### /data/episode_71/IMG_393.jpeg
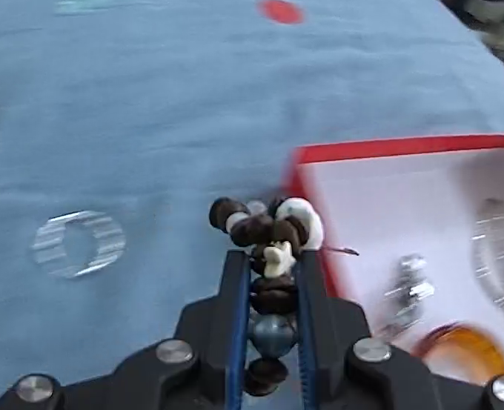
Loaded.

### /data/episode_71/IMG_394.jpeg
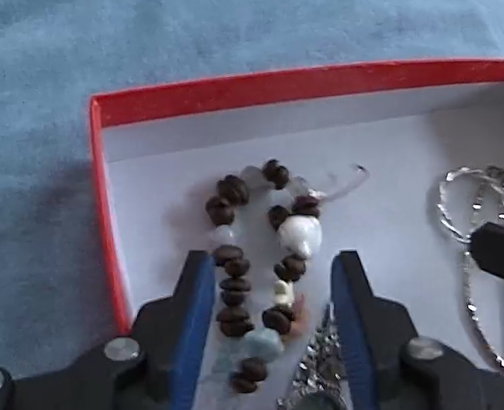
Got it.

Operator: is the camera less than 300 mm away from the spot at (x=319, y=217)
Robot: yes
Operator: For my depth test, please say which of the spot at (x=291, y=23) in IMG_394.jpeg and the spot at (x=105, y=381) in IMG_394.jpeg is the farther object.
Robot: The spot at (x=291, y=23) in IMG_394.jpeg lies farther out.
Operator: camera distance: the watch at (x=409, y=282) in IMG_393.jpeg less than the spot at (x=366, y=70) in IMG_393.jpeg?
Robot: yes
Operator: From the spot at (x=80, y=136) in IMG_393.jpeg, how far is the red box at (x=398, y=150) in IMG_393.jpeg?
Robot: My estimate is 212 mm.
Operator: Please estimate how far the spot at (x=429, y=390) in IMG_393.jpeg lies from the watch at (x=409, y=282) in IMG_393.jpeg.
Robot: The distance is about 217 mm.
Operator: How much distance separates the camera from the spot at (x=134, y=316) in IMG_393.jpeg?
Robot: About 221 mm.
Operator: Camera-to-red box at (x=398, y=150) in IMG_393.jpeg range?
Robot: It's 298 mm away.
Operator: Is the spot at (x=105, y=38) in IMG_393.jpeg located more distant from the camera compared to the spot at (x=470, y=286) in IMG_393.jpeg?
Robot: yes
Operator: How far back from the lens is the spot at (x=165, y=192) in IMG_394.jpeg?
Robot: Depth: 151 mm.
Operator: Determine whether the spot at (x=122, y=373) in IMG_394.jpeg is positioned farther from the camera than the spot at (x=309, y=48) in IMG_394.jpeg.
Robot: no
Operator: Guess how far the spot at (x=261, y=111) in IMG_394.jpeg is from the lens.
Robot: 152 mm from the camera.
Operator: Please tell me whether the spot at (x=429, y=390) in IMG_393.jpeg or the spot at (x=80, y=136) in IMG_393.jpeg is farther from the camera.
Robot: The spot at (x=80, y=136) in IMG_393.jpeg is the more distant one.
